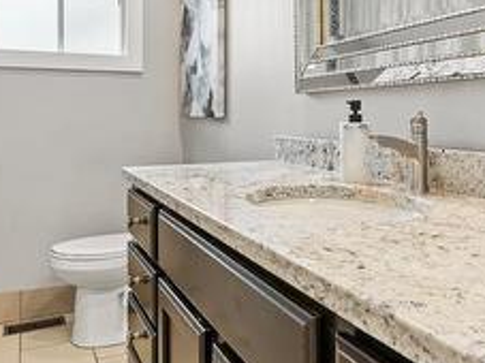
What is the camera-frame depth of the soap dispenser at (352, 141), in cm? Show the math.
Edge pixels: (354, 99), (354, 182)
True size across the view ≈ 21.6 cm
Apparent size = 182 − 99 = 83 px
Focal length ≈ 500 px
Depth = focal length × true size ÷ apparent size = 500 × 21.6 ÷ 83 = 130.1 cm
